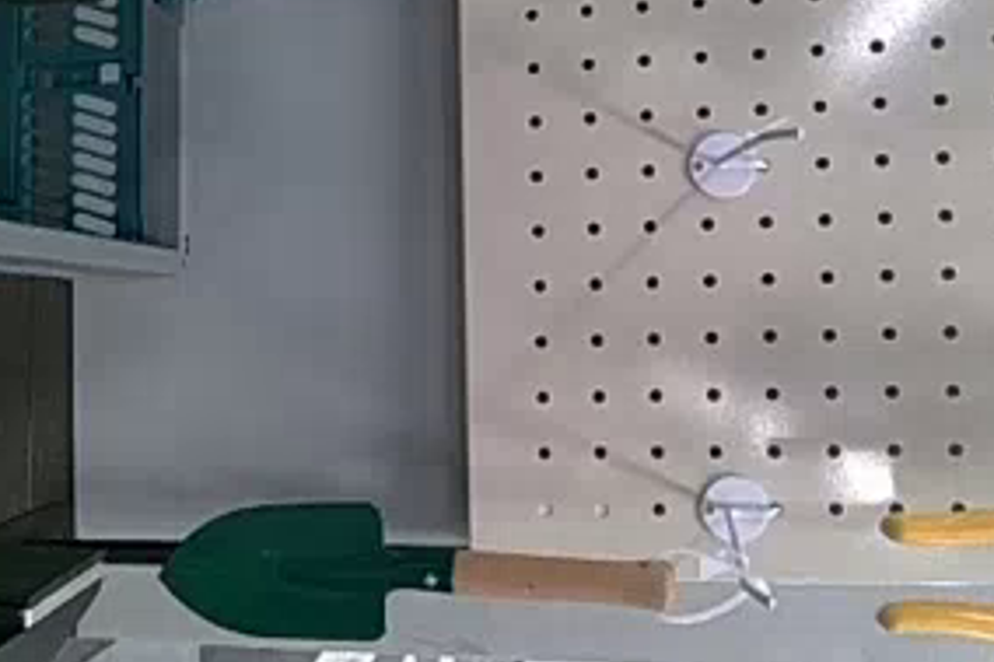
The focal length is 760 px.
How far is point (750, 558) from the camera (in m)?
0.377
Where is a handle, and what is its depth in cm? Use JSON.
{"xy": [491, 576], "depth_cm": 31.0}
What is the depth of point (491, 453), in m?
0.396
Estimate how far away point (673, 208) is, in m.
0.388
